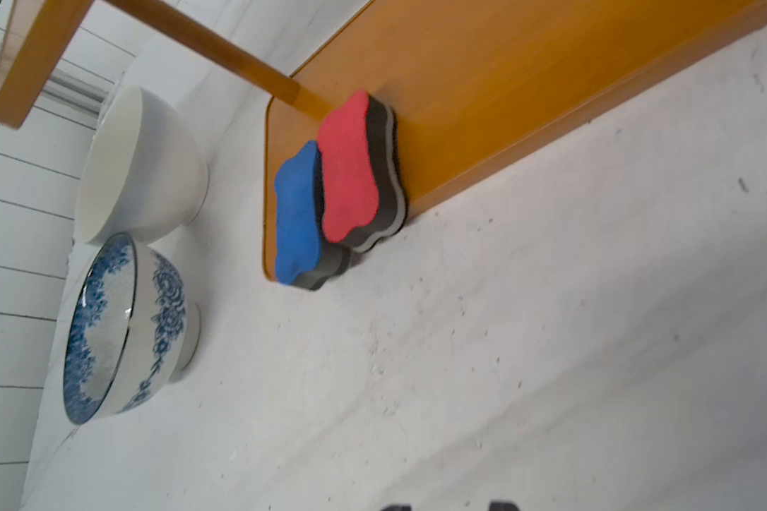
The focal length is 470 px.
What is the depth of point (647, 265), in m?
0.159
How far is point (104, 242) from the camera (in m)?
0.348
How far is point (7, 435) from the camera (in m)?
0.570
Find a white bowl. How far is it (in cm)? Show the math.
Position in the image: (143, 181)
Edges: (130, 233), (166, 103)
Apparent size = sqrt((166 - 130)**2 + (233 - 103)**2) = 135 px
Actual size ~ 9.5 cm
Depth = focal length * actual size / apparent size = 470 * 9.5 / 135 = 33.1 cm
